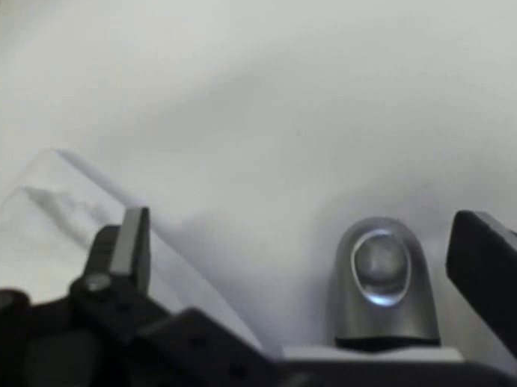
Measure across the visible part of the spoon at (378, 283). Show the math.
True size ≈ 2.9 cm
Edges: (329, 288), (429, 279)
Size in the image = √((429 − 329)² + (288 − 279)²) = 100 px
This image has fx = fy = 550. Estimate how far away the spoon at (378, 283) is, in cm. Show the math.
Distance from the camera = focal length × true size ÷ size in the image = 550 × 2.9 ÷ 100 = 15.9 cm
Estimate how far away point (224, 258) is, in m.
0.20
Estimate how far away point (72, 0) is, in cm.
20.3
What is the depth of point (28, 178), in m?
0.22
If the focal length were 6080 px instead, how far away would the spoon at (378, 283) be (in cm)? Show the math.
Distance from the camera = focal length × true size ÷ size in the image = 6080 × 2.9 ÷ 100 = 176.3 cm
